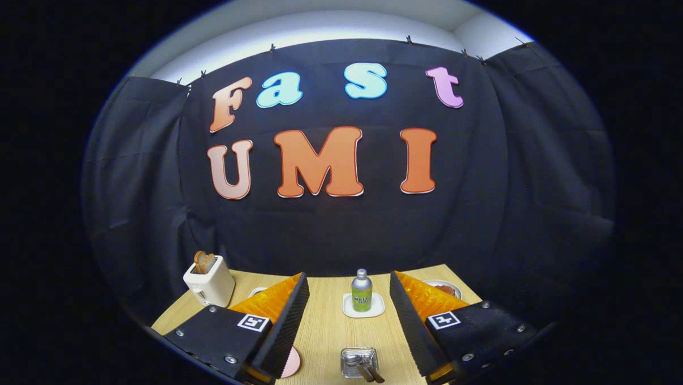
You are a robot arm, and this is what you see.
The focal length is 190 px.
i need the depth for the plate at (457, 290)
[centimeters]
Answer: 44.1 cm
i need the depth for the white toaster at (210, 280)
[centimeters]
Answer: 41.0 cm
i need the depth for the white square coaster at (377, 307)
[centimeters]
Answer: 46.7 cm
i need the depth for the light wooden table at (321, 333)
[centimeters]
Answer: 36.8 cm
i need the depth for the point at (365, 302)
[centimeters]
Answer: 44.6 cm
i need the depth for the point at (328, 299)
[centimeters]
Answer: 54.2 cm
